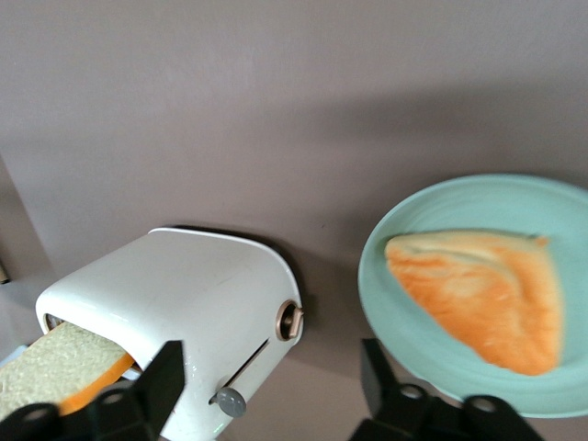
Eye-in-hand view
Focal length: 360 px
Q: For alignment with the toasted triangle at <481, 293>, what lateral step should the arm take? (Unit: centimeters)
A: 13.0 to the right
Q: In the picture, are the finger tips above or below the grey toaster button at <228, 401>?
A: above
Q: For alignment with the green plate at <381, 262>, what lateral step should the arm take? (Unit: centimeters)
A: 8.0 to the right
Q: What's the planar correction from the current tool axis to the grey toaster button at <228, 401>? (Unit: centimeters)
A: 4.1 to the left, 8.9 down
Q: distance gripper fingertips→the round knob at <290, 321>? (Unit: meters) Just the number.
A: 0.188
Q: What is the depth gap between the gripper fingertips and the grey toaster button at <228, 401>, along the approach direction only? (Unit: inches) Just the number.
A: 3.5
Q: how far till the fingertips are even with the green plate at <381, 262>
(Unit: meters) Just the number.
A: 0.149
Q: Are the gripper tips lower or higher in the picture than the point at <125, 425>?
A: higher
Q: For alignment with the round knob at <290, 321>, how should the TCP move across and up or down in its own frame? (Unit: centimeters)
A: 0.2 to the right, 6.5 down
